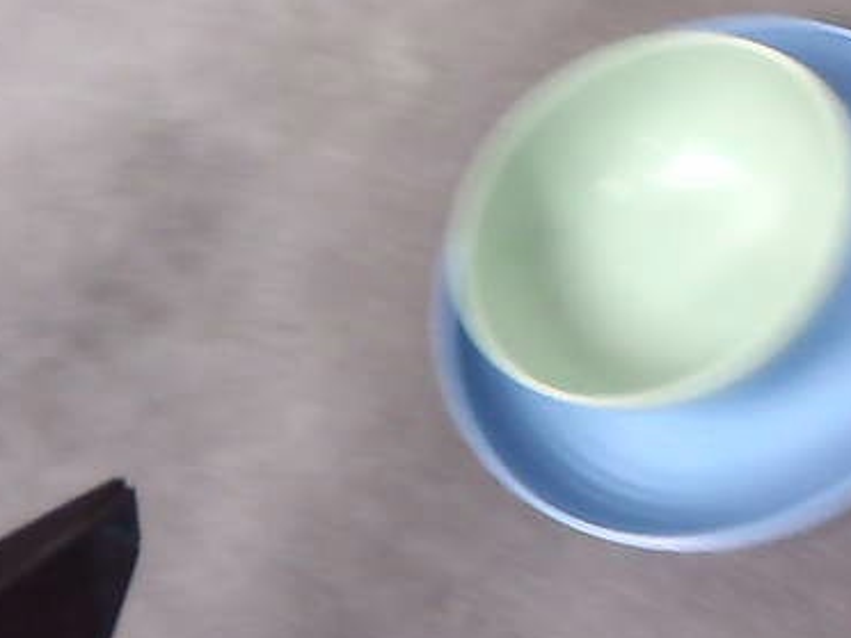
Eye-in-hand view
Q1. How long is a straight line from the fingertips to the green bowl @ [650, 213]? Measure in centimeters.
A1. 28.0 centimetres

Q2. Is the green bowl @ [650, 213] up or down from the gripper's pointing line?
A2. down

